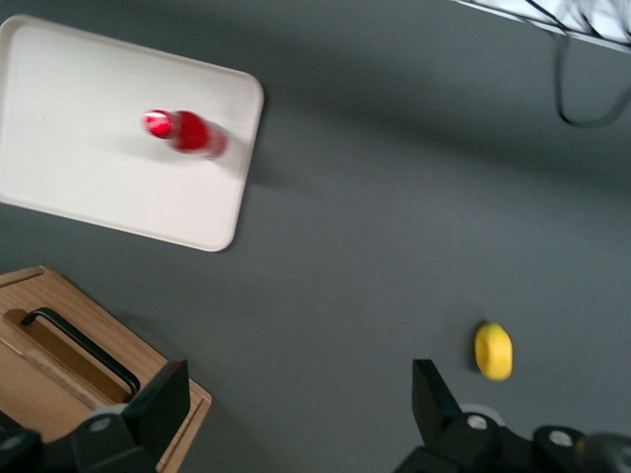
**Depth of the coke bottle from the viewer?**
Approx. 427 millimeters.

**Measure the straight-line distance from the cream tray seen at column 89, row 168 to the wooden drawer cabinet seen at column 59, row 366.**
Approx. 284 millimeters.

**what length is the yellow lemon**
Approx. 88 millimeters.

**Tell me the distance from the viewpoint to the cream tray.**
Approx. 563 millimeters.

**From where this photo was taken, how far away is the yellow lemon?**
Approx. 570 millimeters.

